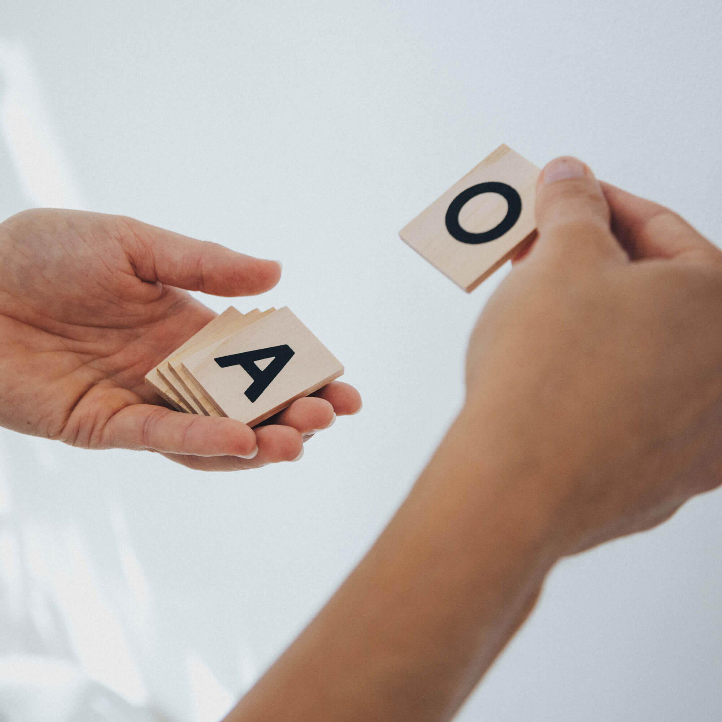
Of the two, pixel (530, 572) and the stack of wooden tiles seen at (244, 366), the one nearest the camera is pixel (530, 572).
The distance between the lens and pixel (253, 394) is 28 cm.
Pixel (273, 52) is at a depth of 37 cm.
The distance from the stack of wooden tiles seen at (244, 366) to pixel (253, 394) is 1 cm.
From the lens, pixel (307, 306) is about 40 cm away.
Pixel (530, 572) lies at a distance from pixel (273, 52) of about 25 cm.
